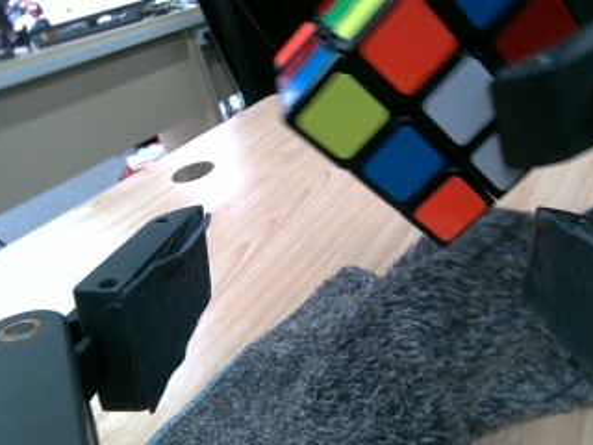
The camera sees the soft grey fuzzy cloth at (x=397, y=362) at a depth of 13.6 cm.
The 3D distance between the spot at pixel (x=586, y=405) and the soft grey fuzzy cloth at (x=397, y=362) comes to 9.6 cm.
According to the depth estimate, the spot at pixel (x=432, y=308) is 13.6 cm from the camera.
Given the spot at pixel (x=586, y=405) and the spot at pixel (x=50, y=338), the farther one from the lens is the spot at pixel (x=586, y=405).
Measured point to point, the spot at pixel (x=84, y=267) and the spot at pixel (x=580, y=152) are 36.2 cm apart.
